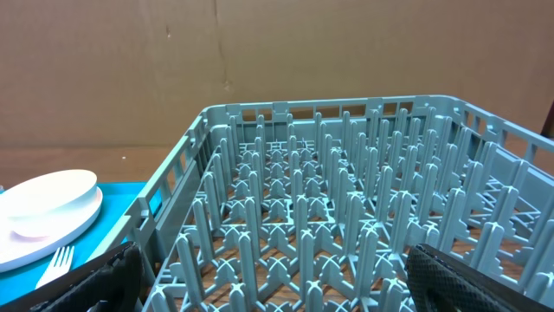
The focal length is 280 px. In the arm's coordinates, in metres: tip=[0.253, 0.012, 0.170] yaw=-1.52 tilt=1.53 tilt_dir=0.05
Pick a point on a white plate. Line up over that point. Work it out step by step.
White plate: pixel (22, 250)
Going straight down, the gripper lands: below the image
Error right in the image ≈ -0.324 m
Error up in the image ≈ 0.187 m
Image right, in the arm's axes = (cos(yaw), sin(yaw)) = (cos(-1.52), sin(-1.52)) = (0.051, -0.999)
Image up, in the arm's axes = (-sin(yaw), cos(yaw)) = (0.999, 0.051)
Move = error right · image right + error up · image up = -0.324 · (0.051, -0.999) + 0.187 · (0.999, 0.051) = (0.170, 0.333) m
Target = tip + move = (0.253, 0.012) + (0.170, 0.333) = (0.423, 0.345) m
Length of the move = √(0.170² + 0.333²) = 0.374 m
Lined up to begin with (within 0.02 m)? 0.374 ≥ 0.02, so no
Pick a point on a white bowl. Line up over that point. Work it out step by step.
White bowl: pixel (31, 206)
Going straight down, the gripper lands: below the image
Error right in the image ≈ -0.341 m
Error up in the image ≈ 0.238 m
Image right, in the arm's axes = (cos(yaw), sin(yaw)) = (cos(-1.52), sin(-1.52)) = (0.051, -0.999)
Image up, in the arm's axes = (-sin(yaw), cos(yaw)) = (0.999, 0.051)
Move = error right · image right + error up · image up = -0.341 · (0.051, -0.999) + 0.238 · (0.999, 0.051) = (0.220, 0.353) m
Target = tip + move = (0.253, 0.012) + (0.220, 0.353) = (0.473, 0.365) m
Length of the move = √(0.220² + 0.353²) = 0.416 m
Lined up to begin with (within 0.02 m)? 0.416 ≥ 0.02, so no
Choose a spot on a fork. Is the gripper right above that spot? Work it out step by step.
Fork: pixel (58, 268)
Going straight down, the gripper lands: below the image
Error right in the image ≈ -0.256 m
Error up in the image ≈ 0.156 m
Image right, in the arm's axes = (cos(yaw), sin(yaw)) = (cos(-1.52), sin(-1.52)) = (0.051, -0.999)
Image up, in the arm's axes = (-sin(yaw), cos(yaw)) = (0.999, 0.051)
Move = error right · image right + error up · image up = -0.256 · (0.051, -0.999) + 0.156 · (0.999, 0.051) = (0.143, 0.264) m
Target = tip + move = (0.253, 0.012) + (0.143, 0.264) = (0.396, 0.276) m
Length of the move = √(0.143² + 0.264²) = 0.300 m
Lined up (within 0.02 m)? 0.300 ≥ 0.02, so no
